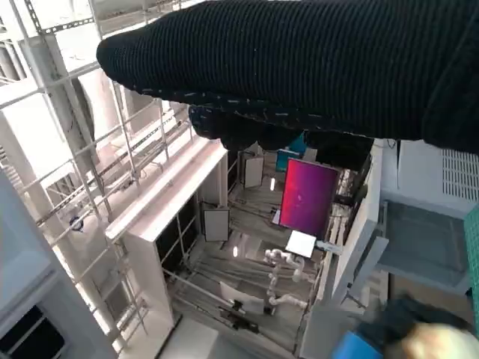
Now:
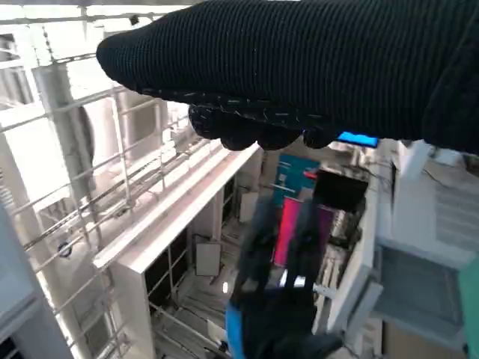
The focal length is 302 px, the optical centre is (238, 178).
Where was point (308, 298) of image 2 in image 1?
moved
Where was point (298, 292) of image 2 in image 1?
moved
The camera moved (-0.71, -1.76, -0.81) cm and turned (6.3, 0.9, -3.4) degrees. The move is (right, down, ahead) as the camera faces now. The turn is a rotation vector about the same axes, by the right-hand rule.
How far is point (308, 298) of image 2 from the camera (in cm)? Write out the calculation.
Same point in image 1: it moved, so can't triangulate
Depth ≈ 21.2 cm
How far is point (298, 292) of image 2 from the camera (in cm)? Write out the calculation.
Same point in image 1: it moved, so can't triangulate
Depth ≈ 21.1 cm
